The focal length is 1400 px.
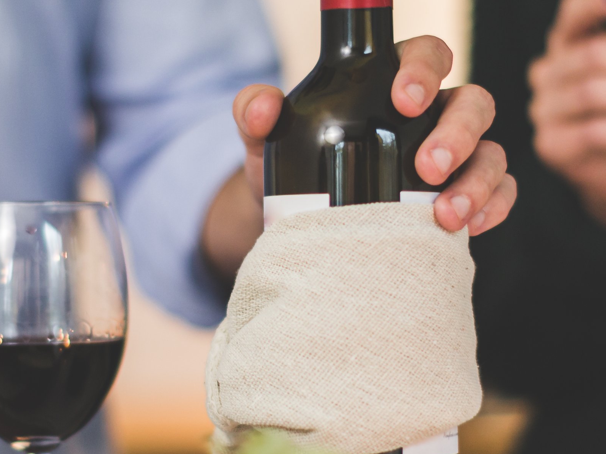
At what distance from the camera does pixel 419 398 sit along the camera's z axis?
1.93 feet

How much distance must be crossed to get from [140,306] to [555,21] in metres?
1.89

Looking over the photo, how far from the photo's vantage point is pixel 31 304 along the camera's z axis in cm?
68

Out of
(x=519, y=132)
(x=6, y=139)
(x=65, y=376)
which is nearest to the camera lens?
(x=65, y=376)

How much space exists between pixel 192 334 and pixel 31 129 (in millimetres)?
2041

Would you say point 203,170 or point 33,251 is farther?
point 203,170

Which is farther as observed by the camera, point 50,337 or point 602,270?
point 602,270

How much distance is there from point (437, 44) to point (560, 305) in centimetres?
65

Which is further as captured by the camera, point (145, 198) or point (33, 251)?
point (145, 198)

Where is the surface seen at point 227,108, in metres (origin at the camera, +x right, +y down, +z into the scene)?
(-0.07, -0.10, 1.23)

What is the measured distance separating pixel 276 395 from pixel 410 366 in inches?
2.3

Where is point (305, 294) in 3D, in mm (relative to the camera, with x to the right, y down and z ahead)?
(1, 29, 589)

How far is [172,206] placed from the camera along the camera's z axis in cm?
117

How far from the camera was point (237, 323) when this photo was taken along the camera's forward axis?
2.06ft

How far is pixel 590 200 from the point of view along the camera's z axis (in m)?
1.27

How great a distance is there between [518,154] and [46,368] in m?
0.77

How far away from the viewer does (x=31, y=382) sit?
69 cm

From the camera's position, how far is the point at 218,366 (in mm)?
623

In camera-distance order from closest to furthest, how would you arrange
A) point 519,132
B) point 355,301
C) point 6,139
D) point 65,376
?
point 355,301, point 65,376, point 6,139, point 519,132

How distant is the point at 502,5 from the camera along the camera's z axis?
1.48 meters

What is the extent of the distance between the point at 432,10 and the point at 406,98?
2.73 m

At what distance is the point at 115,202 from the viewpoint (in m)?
1.27

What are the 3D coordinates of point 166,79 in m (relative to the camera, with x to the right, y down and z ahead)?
(-0.12, -0.13, 1.24)
